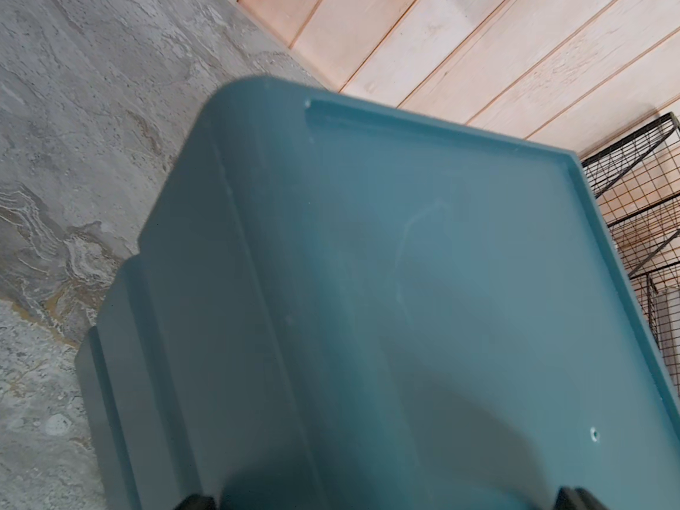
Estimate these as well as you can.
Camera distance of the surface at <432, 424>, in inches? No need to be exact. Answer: Roughly 3 in.
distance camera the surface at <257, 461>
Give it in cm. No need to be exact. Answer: About 8 cm.
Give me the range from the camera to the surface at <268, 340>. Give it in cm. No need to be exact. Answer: The surface at <268, 340> sits about 7 cm away.
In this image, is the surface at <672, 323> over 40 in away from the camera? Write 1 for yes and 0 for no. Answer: 0
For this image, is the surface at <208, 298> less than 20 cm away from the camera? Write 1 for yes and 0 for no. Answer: 1
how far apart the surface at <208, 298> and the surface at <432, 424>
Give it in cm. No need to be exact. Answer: Estimated: 5 cm.
